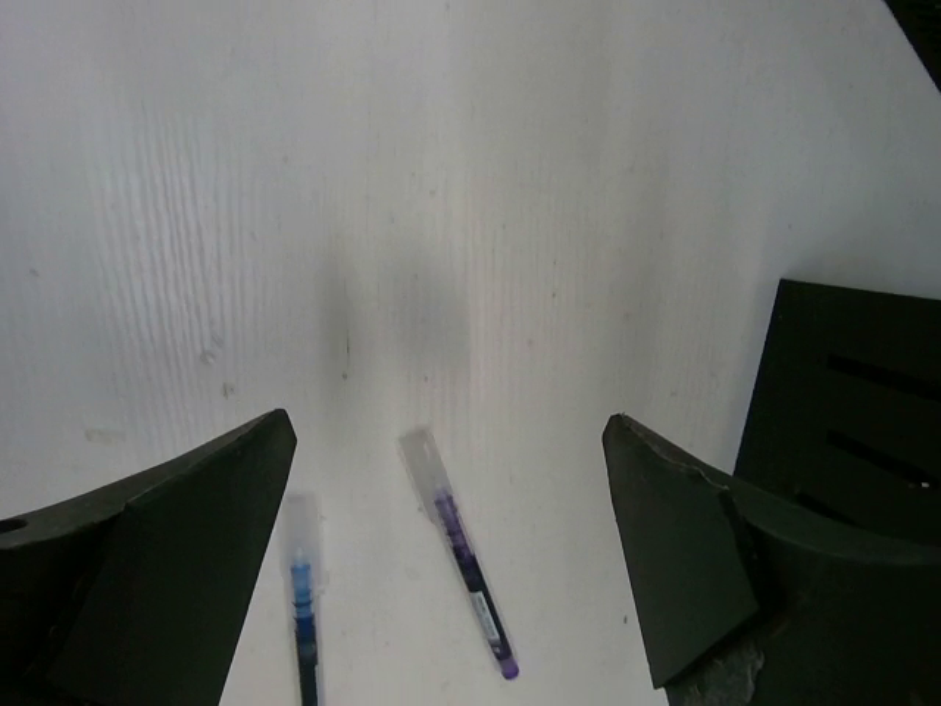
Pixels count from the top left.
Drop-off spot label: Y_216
Prompt: Say the depth of the blue pen located at column 305, row 611.
Response: Around 267 mm.

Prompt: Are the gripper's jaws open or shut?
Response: The gripper's jaws are open.

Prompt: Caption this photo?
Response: Two pens with clear caps lie on a whitish surface near a dark gripper.

Prompt: Please say if the blue pen located at column 305, row 611 is on the left or right of the tool.
Response: Left.

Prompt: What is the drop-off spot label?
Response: The drop-off spot label is Y_216.

Prompt: Distance the end effector must still advance to come level with the purple pen located at column 471, row 568?
Response: Around 18 mm.

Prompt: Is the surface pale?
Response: Yes, the surface is a pale whitish colour.

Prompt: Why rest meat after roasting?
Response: Resting lets the juices settle so the meat stays moist when it is cut.

Prompt: How big is the sideways gap from the hand to the purple pen located at column 471, row 568, and which way?
Response: Right: 6 mm.

